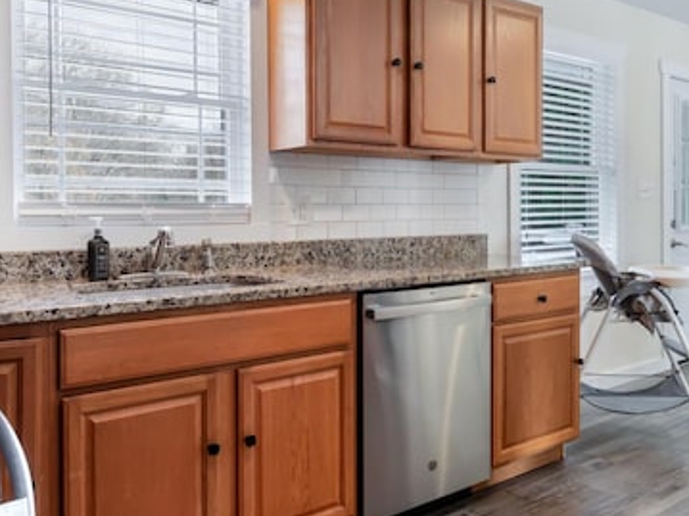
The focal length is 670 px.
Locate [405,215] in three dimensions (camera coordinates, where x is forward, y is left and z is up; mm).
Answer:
(3243, -303, 210)

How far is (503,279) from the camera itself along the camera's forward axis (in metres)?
2.71

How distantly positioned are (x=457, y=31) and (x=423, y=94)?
1.21 ft

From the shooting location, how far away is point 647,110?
4.43 m

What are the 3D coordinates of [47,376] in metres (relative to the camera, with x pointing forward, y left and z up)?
(1.73, 0.73, -0.29)

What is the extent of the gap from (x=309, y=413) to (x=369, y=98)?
1249mm

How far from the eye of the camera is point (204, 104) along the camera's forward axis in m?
2.66

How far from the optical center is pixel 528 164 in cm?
376

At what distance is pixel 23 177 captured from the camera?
7.60 ft

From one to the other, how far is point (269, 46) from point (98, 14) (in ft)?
2.15

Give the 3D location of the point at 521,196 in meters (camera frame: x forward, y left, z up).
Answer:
(3.73, -1.00, 0.35)

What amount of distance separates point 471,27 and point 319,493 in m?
2.04

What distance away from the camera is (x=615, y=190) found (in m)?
4.24

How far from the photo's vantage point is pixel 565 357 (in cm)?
299

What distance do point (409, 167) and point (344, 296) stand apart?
1184 millimetres

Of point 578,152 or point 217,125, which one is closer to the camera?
point 217,125

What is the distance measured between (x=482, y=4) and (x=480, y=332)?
1.51 m

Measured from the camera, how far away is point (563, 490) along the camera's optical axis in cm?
278

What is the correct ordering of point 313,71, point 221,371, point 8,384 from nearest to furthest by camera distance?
1. point 8,384
2. point 221,371
3. point 313,71

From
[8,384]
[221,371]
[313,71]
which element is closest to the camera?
[8,384]

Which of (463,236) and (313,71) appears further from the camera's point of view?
(463,236)

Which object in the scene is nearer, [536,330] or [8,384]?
[8,384]

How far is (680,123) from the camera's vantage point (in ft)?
15.5
